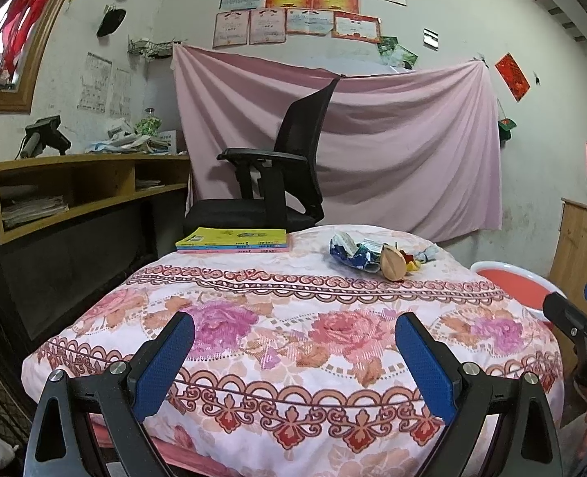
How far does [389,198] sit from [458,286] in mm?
1021

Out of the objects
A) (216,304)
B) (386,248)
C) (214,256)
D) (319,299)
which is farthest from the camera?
(214,256)

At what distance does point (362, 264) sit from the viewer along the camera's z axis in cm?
32.6

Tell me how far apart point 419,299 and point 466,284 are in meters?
0.110

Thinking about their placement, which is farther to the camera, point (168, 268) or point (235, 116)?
point (235, 116)

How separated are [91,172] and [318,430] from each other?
0.946m

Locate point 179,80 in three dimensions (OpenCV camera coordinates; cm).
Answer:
(-57.2, -80.1, 98.7)

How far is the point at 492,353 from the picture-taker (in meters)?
0.152

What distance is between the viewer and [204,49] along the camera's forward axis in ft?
3.204

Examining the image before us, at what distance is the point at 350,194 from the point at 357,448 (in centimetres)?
119.5

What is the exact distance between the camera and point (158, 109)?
1117 millimetres

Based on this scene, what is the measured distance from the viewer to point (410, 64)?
1.066 m

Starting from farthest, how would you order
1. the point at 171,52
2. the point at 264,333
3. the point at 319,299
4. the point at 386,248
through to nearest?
the point at 171,52
the point at 386,248
the point at 319,299
the point at 264,333

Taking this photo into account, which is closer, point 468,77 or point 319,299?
point 319,299

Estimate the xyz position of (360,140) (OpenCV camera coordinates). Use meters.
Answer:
(0.338, -0.490, 1.162)

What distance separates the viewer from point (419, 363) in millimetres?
83

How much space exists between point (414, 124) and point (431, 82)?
0.314m

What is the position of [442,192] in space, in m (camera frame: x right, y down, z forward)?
(0.821, -0.257, 1.193)

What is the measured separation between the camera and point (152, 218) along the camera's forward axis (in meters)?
1.277

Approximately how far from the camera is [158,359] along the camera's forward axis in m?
0.075

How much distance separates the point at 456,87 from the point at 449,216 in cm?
80.1

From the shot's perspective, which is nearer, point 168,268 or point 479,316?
point 479,316

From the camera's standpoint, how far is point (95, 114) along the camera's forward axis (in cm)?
75.2
